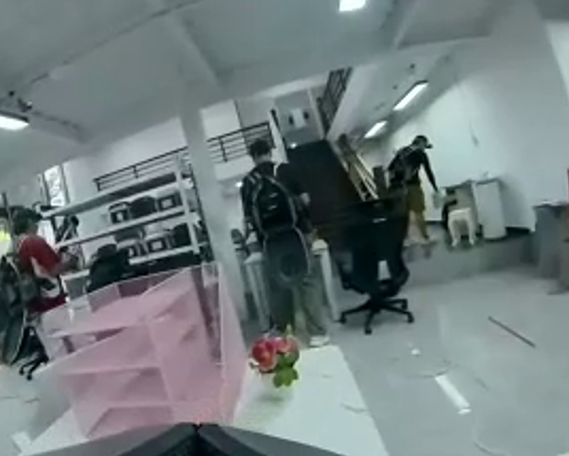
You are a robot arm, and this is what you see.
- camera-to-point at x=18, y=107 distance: 2.45 m
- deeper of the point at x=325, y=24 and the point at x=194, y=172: the point at x=194, y=172
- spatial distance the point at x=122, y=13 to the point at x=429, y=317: 3.49 m
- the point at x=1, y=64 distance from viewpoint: 1.85 m
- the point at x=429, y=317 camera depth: 2.77 m
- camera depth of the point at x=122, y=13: 2.01 m
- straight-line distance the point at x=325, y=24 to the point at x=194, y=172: 2.13 m
